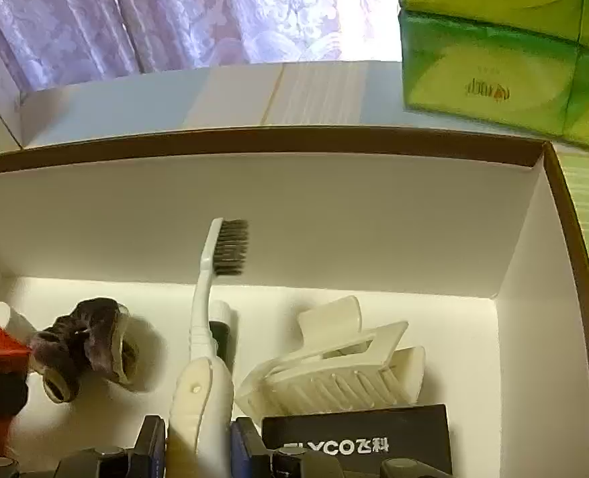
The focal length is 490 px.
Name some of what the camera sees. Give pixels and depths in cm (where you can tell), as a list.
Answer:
- white toothbrush (202, 382)
- black box (360, 439): 18.8 cm

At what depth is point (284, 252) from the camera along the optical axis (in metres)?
0.259

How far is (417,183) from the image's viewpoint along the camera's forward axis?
21.1cm

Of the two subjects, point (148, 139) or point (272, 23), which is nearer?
point (148, 139)

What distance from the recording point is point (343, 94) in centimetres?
40.2

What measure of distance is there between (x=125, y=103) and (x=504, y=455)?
1.343ft

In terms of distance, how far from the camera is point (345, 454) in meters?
0.185

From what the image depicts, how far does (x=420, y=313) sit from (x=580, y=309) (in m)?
0.125

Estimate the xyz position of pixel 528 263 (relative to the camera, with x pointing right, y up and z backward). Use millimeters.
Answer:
(108, -8, -211)

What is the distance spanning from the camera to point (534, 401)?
183 mm

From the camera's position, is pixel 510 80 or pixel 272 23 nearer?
pixel 510 80

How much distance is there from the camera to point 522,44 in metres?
0.302

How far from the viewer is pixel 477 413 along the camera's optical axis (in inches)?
9.08

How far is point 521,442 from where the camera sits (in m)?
0.189

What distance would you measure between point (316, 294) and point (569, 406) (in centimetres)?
16.0

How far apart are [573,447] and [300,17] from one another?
4.194 feet

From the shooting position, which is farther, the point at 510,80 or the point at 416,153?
the point at 510,80

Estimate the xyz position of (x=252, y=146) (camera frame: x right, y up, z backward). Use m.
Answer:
(-0.017, 0.039, -0.209)
